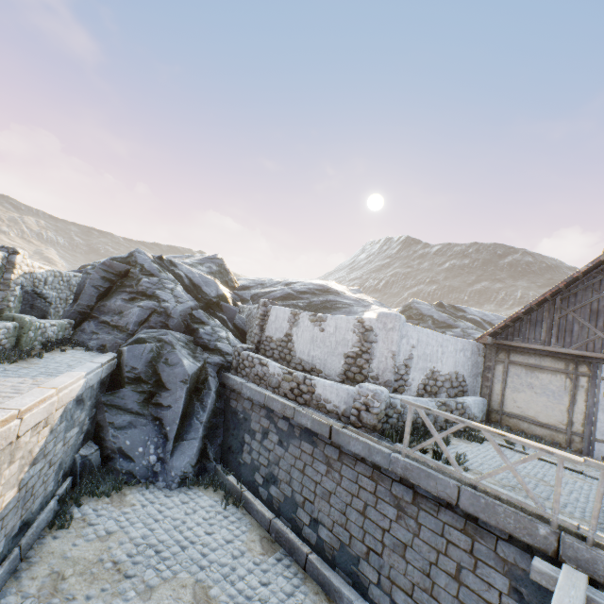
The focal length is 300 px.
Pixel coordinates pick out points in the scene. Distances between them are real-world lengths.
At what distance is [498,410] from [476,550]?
6.39 m

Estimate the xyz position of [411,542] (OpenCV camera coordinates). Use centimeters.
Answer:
(218, 479, 603)

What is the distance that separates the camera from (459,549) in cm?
549

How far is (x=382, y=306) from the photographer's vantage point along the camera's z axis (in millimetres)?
26828

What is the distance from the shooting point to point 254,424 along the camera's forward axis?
10234mm

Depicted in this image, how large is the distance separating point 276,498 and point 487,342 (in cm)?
841

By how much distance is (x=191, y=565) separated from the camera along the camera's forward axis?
6750 mm

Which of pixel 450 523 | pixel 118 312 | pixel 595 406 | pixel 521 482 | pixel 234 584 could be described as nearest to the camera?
pixel 521 482

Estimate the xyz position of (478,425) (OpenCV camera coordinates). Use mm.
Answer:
(3267, 2286, 5605)

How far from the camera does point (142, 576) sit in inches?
248

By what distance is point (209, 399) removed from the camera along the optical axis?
36.3 feet

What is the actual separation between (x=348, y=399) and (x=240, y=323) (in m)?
8.47

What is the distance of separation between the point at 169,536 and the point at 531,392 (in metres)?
11.5

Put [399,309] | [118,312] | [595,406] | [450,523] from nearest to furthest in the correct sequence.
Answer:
[450,523], [595,406], [118,312], [399,309]

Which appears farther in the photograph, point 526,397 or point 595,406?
point 526,397

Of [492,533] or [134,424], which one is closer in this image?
[492,533]

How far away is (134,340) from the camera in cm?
1141

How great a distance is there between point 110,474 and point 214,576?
4.74 metres

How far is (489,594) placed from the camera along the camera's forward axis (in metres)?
5.03

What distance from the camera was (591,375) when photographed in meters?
8.97

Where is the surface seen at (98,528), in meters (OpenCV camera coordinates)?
(-4.95, 5.50, 7.35)

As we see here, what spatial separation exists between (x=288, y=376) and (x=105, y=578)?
6.08m

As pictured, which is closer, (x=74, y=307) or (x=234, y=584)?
(x=234, y=584)
